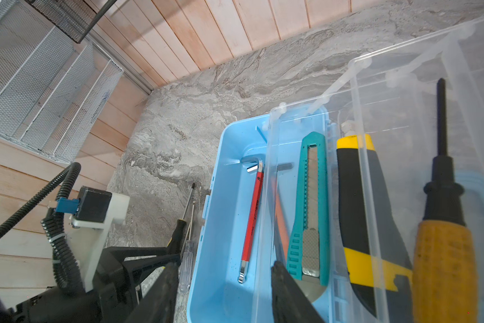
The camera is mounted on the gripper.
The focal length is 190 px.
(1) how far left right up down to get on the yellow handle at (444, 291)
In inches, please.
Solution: 4.4 in to the right, 0.3 in down
